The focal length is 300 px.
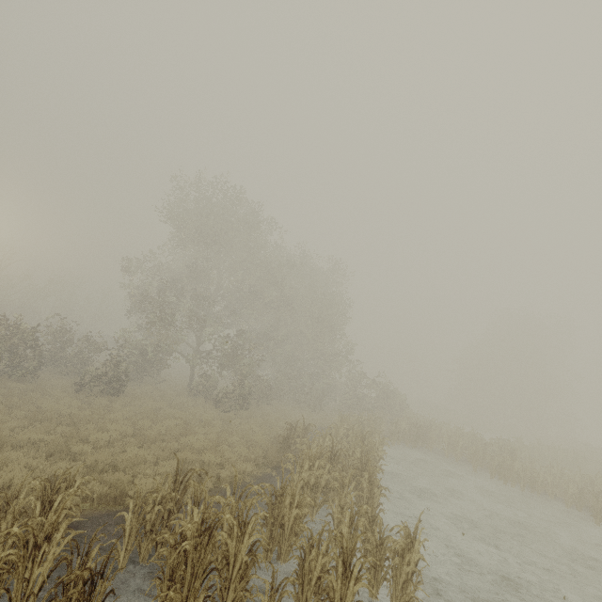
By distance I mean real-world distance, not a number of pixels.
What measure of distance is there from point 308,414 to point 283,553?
17.9 meters

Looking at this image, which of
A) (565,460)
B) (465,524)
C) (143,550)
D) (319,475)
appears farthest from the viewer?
(565,460)

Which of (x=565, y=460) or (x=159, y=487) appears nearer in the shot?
(x=159, y=487)

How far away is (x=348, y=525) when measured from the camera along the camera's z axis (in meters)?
6.32

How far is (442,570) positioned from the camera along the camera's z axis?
7.71m

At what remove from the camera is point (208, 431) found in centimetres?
1374

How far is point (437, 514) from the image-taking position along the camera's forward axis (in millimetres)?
11070

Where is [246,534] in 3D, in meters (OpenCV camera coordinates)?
(-0.93, 4.04, 5.20)

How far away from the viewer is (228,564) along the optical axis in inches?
201

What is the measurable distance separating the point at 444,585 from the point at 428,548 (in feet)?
4.98

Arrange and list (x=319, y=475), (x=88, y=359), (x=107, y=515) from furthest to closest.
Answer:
1. (x=88, y=359)
2. (x=319, y=475)
3. (x=107, y=515)

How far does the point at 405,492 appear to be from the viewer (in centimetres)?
1257

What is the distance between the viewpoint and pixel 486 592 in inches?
284

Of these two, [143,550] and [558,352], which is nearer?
[143,550]

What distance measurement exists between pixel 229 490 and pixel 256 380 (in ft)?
59.2

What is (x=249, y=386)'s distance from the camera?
66.9ft

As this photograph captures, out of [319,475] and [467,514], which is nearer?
[319,475]

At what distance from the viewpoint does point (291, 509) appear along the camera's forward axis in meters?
6.84
